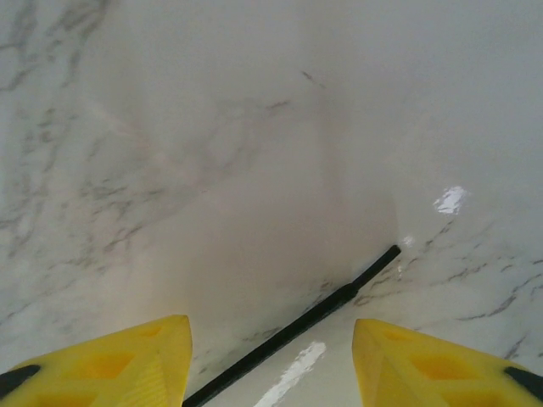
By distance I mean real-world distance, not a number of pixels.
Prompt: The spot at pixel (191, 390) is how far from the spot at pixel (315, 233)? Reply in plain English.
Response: In the real scene, the spot at pixel (315, 233) and the spot at pixel (191, 390) are separated by 6.4 centimeters, point to point.

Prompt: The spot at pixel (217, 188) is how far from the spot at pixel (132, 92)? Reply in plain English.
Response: In the real scene, the spot at pixel (132, 92) and the spot at pixel (217, 188) are separated by 3.4 centimeters, point to point.

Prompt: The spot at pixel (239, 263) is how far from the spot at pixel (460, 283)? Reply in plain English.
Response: In the real scene, the spot at pixel (460, 283) and the spot at pixel (239, 263) are separated by 6.5 centimeters, point to point.

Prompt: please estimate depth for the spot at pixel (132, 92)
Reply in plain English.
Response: The z-distance from the camera to the spot at pixel (132, 92) is 8.9 centimeters.

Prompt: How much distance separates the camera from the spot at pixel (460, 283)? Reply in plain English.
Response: From where the picture was taken, the spot at pixel (460, 283) is about 9.7 centimeters away.

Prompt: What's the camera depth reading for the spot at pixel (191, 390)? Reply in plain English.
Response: In camera coordinates, the spot at pixel (191, 390) has a depth of 10.5 centimeters.

